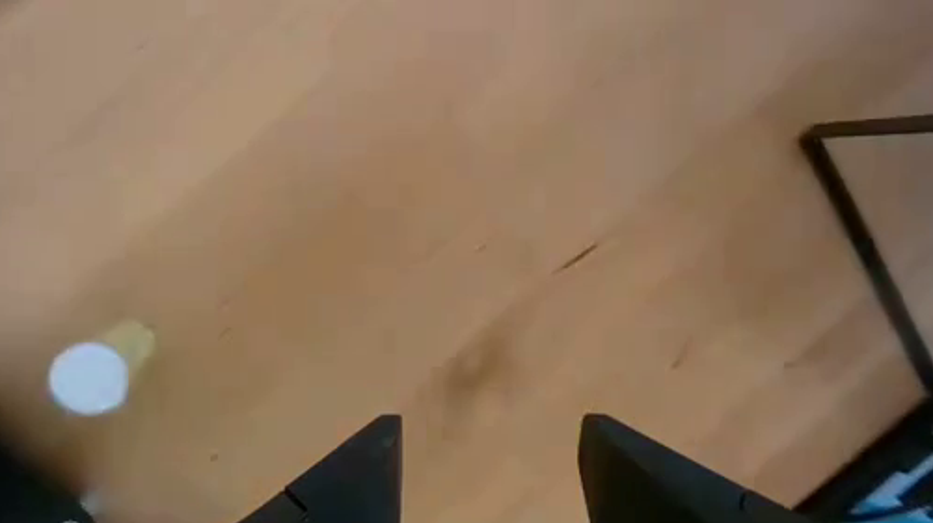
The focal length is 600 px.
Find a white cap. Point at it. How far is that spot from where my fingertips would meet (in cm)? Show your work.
Where the fingertips would meet: at (488, 446), depth ≈ 11.0 cm
White cap: at (88, 371), depth ≈ 22.4 cm
Forward = object depth − fingertip depth = 22.4 − 11.0 = 11.4 cm
Right of the fingertips ≈ -13.8 cm
Down from the fingertips ≈ -0.8 cm
Total distance = √(forward² + right² + down²) = √(11.4² + (-13.8)² + (-0.8)²) = 17.9 cm
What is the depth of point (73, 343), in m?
0.281
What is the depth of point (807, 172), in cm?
33.3
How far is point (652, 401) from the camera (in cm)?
35.1
